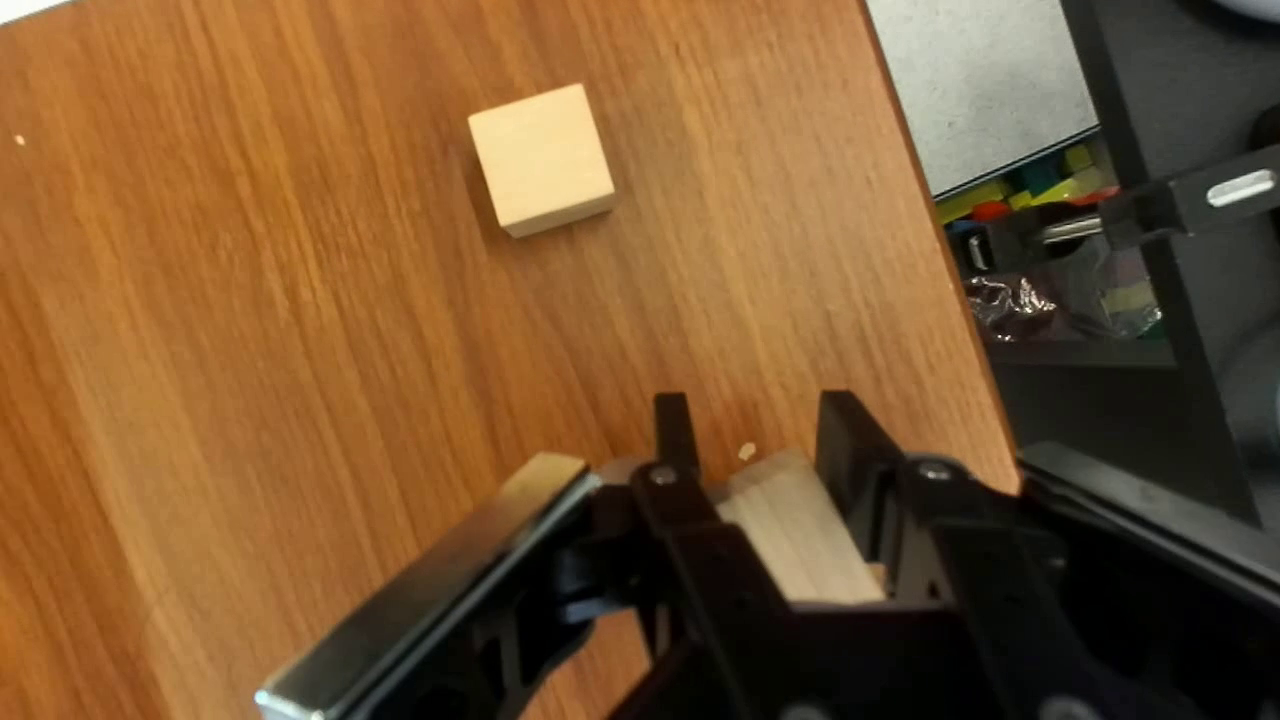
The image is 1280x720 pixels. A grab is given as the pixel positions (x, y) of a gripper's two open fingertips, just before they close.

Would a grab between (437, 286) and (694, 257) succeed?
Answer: No

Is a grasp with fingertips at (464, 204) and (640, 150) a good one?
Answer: Yes

